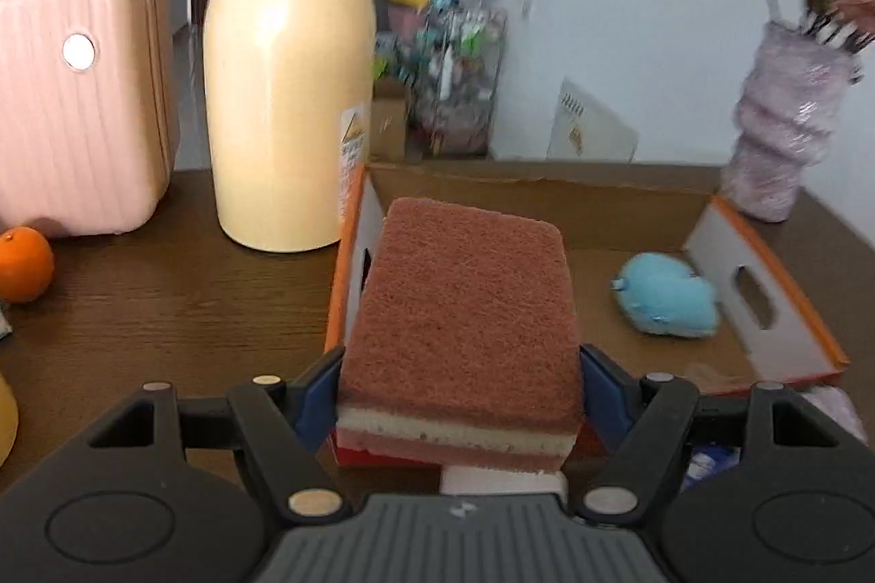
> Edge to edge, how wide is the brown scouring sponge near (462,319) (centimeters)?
Approx. 6.2 centimeters
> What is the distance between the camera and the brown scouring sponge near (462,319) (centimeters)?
Approx. 13.9 centimeters
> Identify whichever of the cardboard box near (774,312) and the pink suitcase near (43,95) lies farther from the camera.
The cardboard box
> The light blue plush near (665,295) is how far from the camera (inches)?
Approx. 14.4 inches
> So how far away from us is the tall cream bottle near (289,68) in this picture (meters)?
Approx. 0.325 meters
